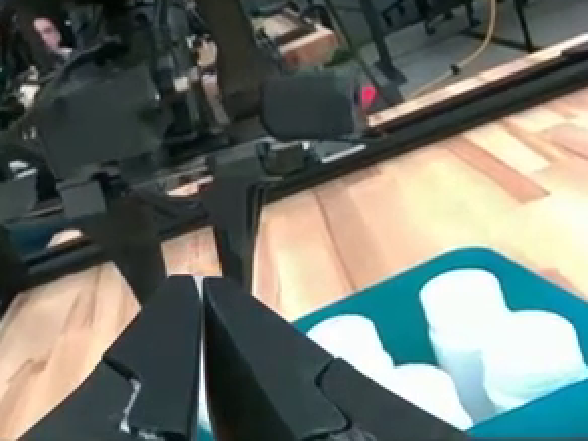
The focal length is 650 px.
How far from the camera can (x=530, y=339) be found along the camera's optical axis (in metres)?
0.293

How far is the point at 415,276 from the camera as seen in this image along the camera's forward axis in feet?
1.240

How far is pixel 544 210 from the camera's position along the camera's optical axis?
54.1 centimetres

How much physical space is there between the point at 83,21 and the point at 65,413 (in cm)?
25.1

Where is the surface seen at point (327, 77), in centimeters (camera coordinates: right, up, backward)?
(1.2, 5.9, -27.8)

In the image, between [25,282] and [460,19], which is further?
[460,19]

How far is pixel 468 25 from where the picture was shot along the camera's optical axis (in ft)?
14.036

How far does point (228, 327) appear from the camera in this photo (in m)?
0.086

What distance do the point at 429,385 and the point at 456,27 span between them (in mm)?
4343

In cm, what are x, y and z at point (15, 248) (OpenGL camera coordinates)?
(-33.7, -3.5, -74.8)

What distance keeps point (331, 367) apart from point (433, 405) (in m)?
0.214

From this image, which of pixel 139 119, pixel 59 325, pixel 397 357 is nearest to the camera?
pixel 139 119

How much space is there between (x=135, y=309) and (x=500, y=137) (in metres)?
0.395

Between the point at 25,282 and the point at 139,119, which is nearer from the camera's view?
the point at 139,119

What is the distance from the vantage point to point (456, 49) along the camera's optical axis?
3899 mm

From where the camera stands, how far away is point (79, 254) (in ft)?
2.508

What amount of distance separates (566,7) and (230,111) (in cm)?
428.1

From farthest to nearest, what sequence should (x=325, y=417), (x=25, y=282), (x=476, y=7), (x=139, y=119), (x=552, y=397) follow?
(x=476, y=7) > (x=25, y=282) > (x=552, y=397) > (x=139, y=119) > (x=325, y=417)

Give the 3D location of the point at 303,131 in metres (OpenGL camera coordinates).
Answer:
(0.002, 0.037, -0.278)

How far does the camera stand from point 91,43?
276mm

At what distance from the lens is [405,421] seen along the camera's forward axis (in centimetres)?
6.6

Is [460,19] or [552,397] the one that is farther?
[460,19]

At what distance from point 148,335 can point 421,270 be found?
30.9 centimetres
